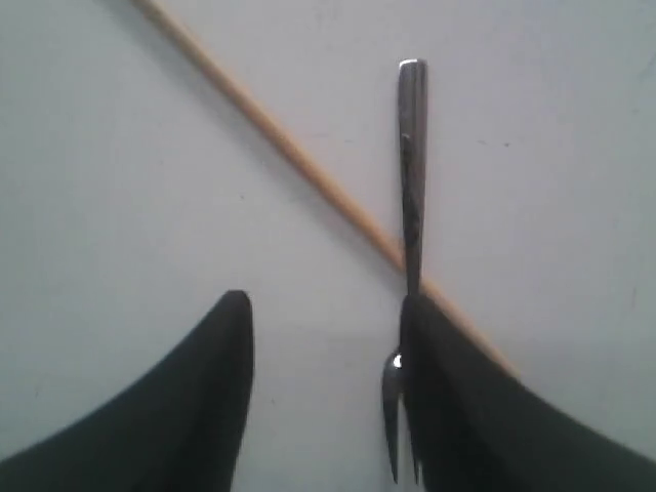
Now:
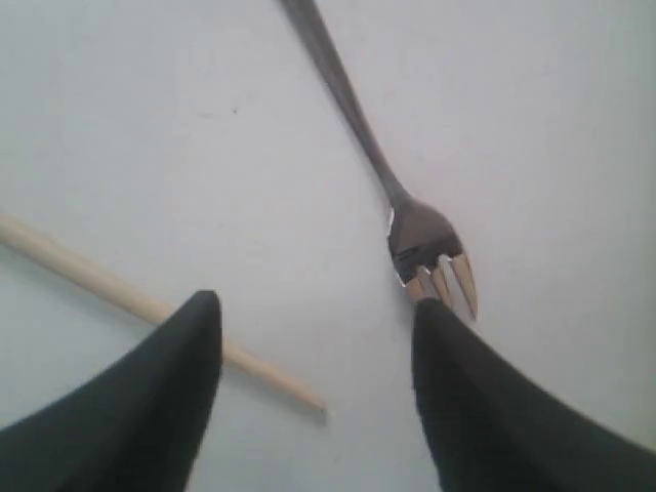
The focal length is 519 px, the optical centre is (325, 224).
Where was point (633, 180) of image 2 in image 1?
out of view
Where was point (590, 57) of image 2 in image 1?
out of view
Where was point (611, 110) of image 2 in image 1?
out of view
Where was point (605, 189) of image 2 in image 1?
out of view
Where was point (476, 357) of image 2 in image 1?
on the gripper
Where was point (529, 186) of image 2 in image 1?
out of view
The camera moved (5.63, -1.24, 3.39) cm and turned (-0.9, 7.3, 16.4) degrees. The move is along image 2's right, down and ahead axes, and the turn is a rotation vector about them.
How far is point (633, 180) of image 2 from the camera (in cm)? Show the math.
Same point in image 1: out of view, so can't triangulate
Estimated depth ≈ 20.1 cm
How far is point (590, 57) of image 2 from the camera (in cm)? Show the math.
Same point in image 1: out of view, so can't triangulate
Estimated depth ≈ 18.8 cm
